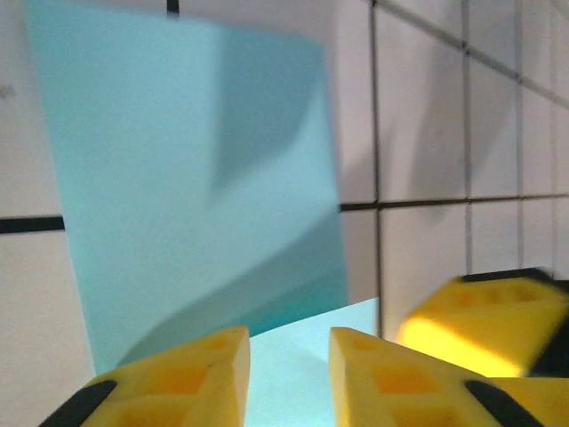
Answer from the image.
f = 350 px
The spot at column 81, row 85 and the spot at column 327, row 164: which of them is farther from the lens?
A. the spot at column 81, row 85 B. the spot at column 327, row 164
B.
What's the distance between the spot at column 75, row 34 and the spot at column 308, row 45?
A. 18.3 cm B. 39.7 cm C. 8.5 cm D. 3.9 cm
C.
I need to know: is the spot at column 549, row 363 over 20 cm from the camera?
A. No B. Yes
A.
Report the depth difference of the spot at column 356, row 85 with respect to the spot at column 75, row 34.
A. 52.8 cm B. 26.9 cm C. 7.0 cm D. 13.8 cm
C.
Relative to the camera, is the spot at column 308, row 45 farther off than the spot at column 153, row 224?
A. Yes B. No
A.
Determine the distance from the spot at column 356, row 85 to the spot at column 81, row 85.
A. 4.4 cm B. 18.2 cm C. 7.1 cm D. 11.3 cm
D.
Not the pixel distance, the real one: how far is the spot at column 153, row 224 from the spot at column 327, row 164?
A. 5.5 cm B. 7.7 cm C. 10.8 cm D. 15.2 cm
B.
